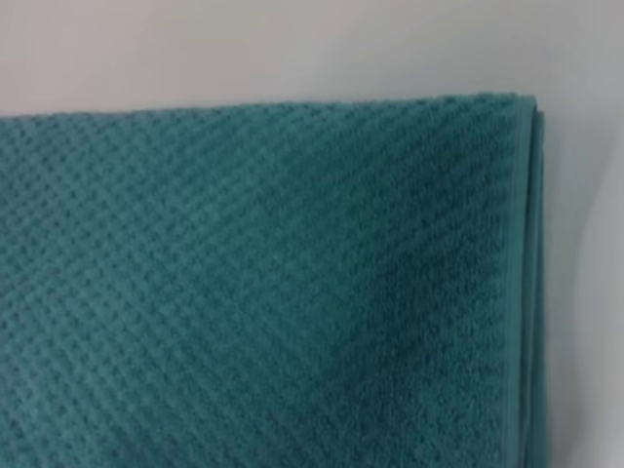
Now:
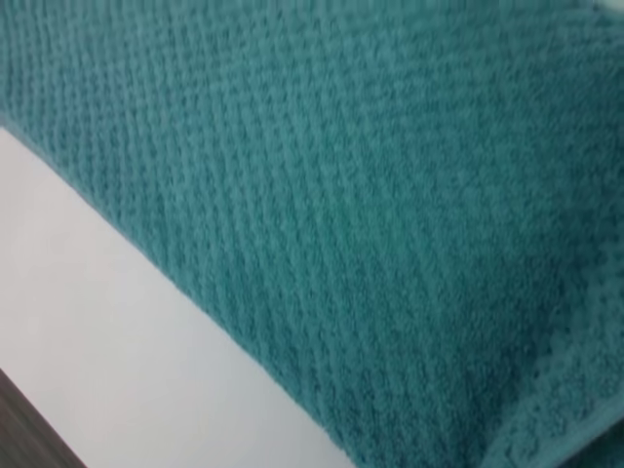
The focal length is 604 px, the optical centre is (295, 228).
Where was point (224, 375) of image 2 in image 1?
out of view
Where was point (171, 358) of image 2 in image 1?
out of view
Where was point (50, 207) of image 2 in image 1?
out of view
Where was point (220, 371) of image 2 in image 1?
out of view
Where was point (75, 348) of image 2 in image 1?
out of view
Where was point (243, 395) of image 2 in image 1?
out of view
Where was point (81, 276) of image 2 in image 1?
out of view
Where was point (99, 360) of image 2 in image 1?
out of view
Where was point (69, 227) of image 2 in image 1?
out of view
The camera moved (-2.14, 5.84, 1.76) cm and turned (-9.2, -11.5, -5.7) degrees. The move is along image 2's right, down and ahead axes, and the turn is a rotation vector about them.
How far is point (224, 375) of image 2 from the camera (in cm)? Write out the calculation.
Same point in image 1: out of view, so can't triangulate
Depth by eye ≈ 26.1 cm
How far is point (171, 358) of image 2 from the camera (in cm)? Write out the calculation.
Same point in image 1: out of view, so can't triangulate
Depth by eye ≈ 26.9 cm
